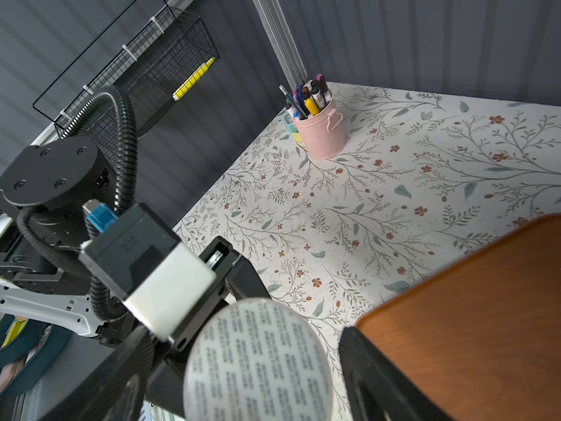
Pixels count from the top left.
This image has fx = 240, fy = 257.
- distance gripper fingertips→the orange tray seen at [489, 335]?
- 33.8 centimetres
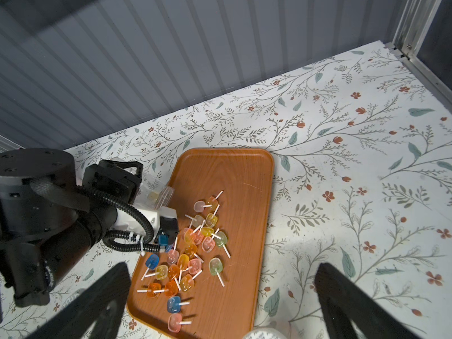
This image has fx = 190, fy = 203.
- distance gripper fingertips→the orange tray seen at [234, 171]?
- 29.2 centimetres
